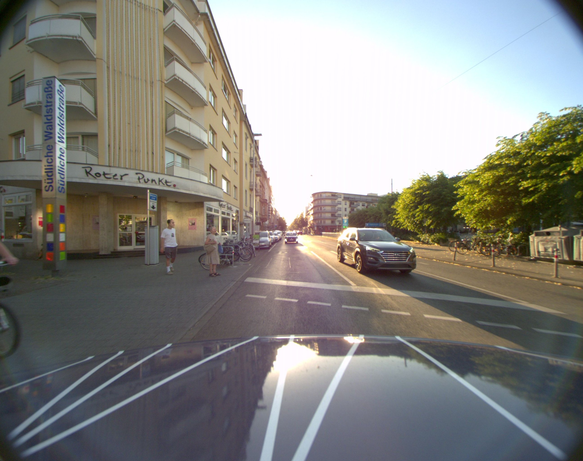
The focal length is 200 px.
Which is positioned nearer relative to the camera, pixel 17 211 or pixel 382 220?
pixel 17 211

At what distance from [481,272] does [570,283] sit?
225cm

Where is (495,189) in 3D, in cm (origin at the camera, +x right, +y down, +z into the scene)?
(1328, -285, 1342)

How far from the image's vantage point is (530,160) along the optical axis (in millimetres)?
10578

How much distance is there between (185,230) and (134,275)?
8.04 m

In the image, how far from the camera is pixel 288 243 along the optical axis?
84.8 ft

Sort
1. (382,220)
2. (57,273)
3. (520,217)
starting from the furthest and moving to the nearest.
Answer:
(382,220) > (520,217) > (57,273)

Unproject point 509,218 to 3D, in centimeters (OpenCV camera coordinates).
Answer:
(1196, -77, 1127)

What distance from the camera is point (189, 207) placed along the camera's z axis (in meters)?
14.9

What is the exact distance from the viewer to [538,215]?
35.5 ft

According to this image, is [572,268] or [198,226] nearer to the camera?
[572,268]

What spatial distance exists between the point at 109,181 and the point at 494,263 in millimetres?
19031

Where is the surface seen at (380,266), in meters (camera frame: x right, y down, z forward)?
(2.98, 1.15, 6.96)

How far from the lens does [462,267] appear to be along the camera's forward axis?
382 inches

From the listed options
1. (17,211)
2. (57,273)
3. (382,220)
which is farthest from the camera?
(382,220)

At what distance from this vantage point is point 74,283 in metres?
6.21

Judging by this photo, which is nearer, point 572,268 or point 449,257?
point 572,268

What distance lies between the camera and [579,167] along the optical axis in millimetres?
7899

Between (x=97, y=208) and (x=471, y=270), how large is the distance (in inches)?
734

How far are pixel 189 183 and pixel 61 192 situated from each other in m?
5.46

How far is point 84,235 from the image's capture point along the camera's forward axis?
1195cm

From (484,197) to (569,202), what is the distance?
3.15m

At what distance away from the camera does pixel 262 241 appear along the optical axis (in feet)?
56.9
